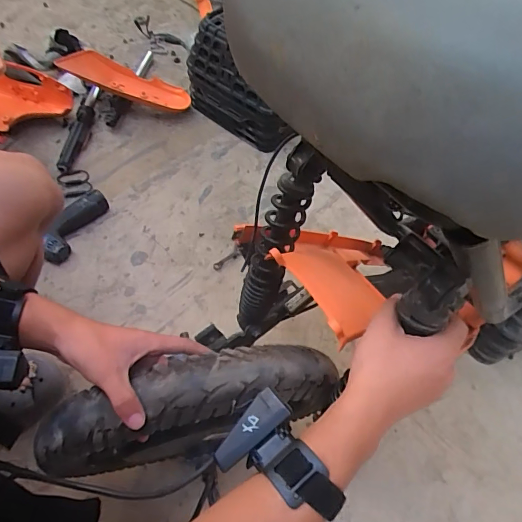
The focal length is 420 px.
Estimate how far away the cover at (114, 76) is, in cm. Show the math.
Opposite edges: (64, 56), (188, 108)
True span ≈ 35.8 cm
Apparent span = √((188 - 64)² + (108 - 56)²) = 134 px
Depth = focal length × true span / apparent span = 420 × 35.8 / 134 = 112.2 cm
